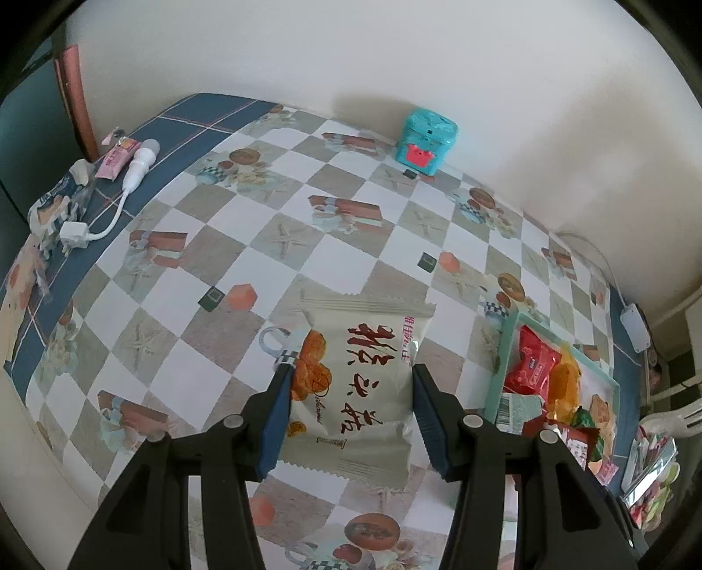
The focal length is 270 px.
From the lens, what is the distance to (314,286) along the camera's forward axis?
27.3 centimetres

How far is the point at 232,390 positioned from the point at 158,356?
0.085 m

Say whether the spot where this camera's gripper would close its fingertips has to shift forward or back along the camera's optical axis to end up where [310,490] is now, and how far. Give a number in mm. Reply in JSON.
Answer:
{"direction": "forward", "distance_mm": 57}

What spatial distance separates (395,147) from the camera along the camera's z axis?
42.0 cm

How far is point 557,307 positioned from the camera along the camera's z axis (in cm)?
33.5

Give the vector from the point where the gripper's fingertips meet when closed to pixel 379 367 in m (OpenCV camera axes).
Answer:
(0.013, -0.007, -0.018)

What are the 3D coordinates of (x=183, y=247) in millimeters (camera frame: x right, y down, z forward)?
(-191, -62, 263)

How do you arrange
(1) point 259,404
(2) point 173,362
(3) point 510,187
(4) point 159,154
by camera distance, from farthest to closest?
(3) point 510,187 > (4) point 159,154 > (2) point 173,362 > (1) point 259,404

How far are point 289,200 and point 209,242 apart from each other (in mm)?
113

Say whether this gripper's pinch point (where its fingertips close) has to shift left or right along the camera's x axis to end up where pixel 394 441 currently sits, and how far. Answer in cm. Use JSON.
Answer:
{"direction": "right", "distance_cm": 2.0}

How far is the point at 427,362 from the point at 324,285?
131 mm

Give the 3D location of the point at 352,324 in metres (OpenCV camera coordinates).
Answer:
(0.001, 0.010, 0.122)

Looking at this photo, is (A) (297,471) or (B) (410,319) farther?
(A) (297,471)

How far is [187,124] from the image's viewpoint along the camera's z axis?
37.3cm

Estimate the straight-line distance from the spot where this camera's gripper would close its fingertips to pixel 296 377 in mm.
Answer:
30

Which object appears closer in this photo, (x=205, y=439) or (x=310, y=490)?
(x=205, y=439)

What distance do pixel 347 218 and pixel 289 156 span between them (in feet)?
0.493

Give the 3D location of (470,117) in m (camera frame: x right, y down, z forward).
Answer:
(0.201, -0.308, 0.340)

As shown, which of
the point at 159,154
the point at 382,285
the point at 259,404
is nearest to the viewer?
the point at 259,404

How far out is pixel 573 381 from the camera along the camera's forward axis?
8.90 inches

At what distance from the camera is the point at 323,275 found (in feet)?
0.920

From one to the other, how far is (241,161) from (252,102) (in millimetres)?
241

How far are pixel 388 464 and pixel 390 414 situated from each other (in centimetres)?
2.7

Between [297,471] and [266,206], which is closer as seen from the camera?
[297,471]

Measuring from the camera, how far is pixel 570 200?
13.92 inches

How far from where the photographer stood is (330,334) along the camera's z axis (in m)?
0.120

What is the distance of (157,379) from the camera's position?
19.9 centimetres
